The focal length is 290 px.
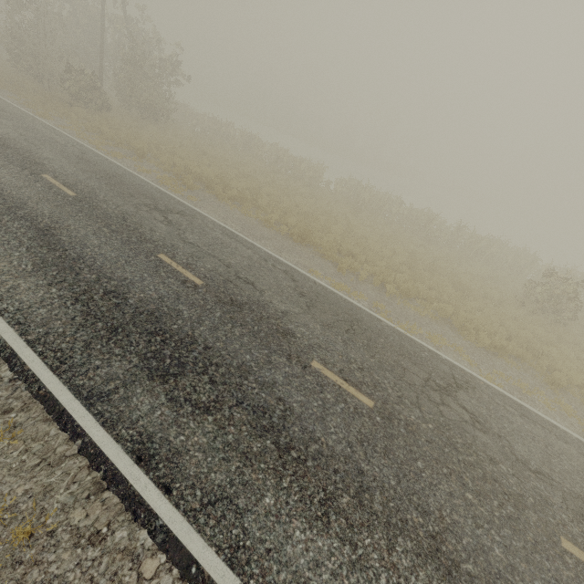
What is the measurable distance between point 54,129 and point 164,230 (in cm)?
1124

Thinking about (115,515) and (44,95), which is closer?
(115,515)

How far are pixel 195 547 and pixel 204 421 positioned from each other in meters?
1.57

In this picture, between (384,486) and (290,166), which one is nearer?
(384,486)

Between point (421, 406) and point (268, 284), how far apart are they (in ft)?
16.3

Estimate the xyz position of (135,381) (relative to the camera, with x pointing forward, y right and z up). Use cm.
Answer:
(488, -261, -150)

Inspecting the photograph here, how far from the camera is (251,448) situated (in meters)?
4.54

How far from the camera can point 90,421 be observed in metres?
4.23

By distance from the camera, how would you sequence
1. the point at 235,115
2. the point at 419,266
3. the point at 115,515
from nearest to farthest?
the point at 115,515, the point at 419,266, the point at 235,115

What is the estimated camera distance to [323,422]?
17.3 feet

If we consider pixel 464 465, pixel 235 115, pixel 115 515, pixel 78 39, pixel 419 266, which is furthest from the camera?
pixel 235 115

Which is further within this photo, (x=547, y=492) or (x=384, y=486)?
(x=547, y=492)

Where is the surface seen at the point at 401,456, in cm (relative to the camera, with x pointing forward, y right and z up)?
(518, 195, -292)

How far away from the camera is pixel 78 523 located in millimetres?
3438

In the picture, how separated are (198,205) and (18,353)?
9.10 m

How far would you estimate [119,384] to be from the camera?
4.77m

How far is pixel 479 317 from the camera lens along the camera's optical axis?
1088cm

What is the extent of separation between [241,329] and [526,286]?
49.8 feet

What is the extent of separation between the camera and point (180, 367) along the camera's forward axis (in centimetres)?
534

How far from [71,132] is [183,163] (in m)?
5.79

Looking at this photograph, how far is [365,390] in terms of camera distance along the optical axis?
20.4 feet
